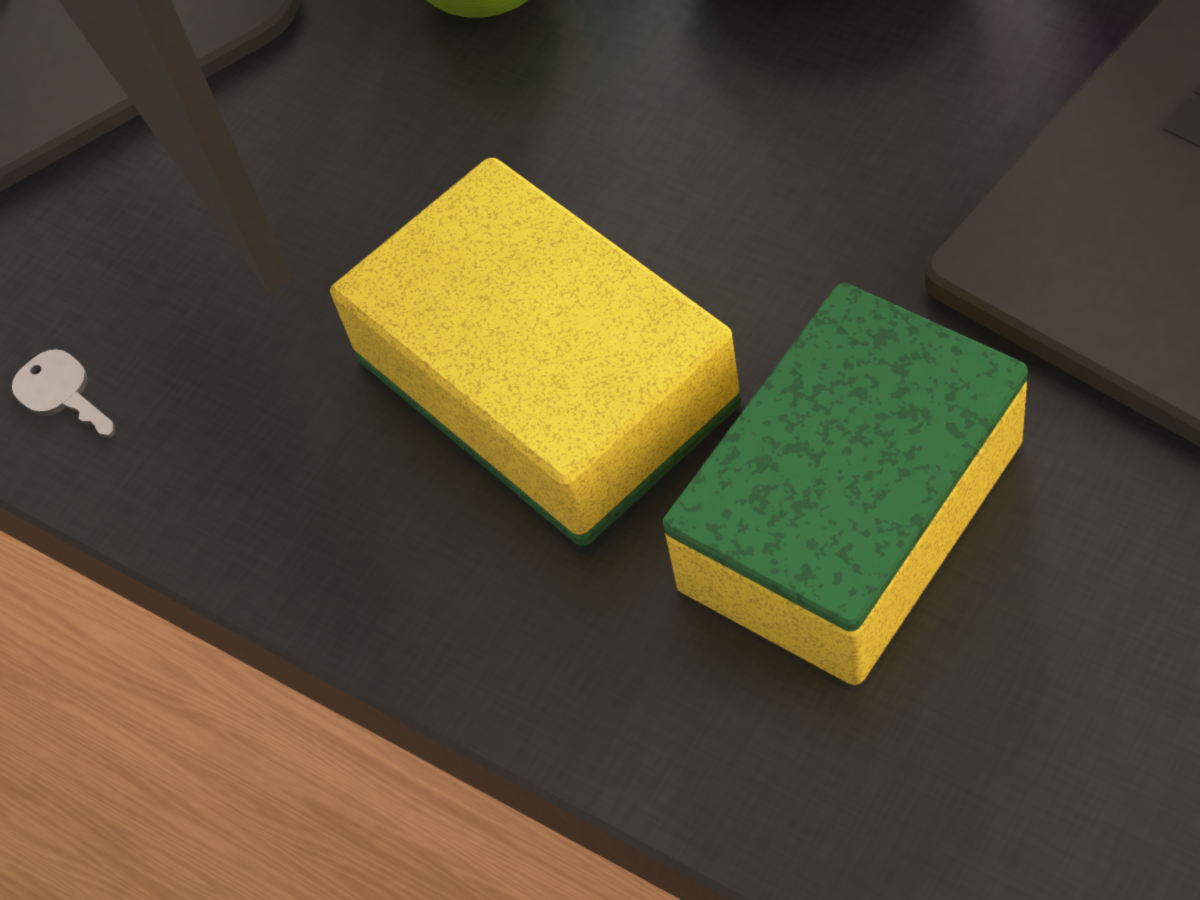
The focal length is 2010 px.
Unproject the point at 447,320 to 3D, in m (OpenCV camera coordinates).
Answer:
(-0.047, -0.040, 0.617)

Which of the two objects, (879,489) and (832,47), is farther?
(832,47)

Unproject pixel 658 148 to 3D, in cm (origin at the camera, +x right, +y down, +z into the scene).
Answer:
(2.0, -10.4, 69.5)

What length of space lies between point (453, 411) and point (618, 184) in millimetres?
119

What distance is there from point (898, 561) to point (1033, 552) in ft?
0.200

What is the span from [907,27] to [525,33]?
0.138 meters

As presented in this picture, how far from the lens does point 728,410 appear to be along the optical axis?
2.060 feet

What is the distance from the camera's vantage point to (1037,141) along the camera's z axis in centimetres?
65.8

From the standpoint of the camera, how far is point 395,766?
1.394 metres

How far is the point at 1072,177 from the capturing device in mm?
649

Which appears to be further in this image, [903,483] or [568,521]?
[568,521]

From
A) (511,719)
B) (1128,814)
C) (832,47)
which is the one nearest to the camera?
(1128,814)

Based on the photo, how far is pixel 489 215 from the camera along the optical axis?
2.091 ft

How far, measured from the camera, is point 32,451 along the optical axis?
0.661 meters

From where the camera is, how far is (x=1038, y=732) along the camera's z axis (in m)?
0.561

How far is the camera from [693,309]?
1.991 ft

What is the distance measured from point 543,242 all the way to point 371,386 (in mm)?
78

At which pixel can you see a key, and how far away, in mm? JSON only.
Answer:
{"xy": [58, 389], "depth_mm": 670}
